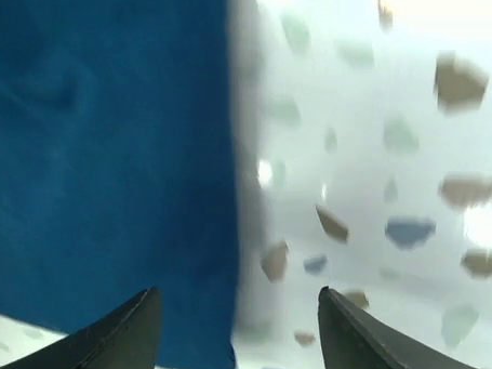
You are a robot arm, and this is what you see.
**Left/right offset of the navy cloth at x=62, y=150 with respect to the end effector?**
About 8.0 cm left, I think.

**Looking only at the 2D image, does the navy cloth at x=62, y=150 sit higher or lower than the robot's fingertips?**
In the 2D image, the navy cloth at x=62, y=150 appears higher than the robot's fingertips.

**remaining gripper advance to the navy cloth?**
Close to 7.3 cm.

